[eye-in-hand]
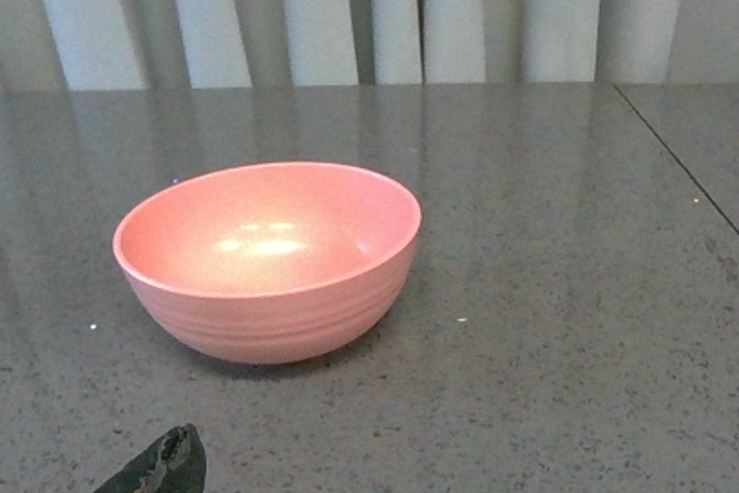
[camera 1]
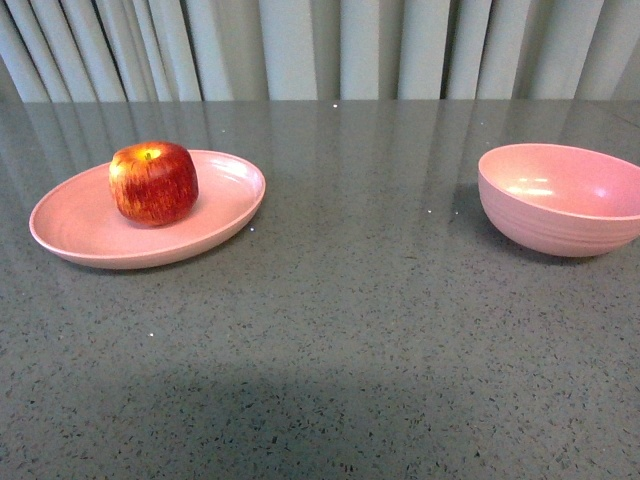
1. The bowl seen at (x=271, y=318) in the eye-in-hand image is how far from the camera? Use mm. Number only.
277
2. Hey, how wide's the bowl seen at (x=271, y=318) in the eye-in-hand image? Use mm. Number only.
115
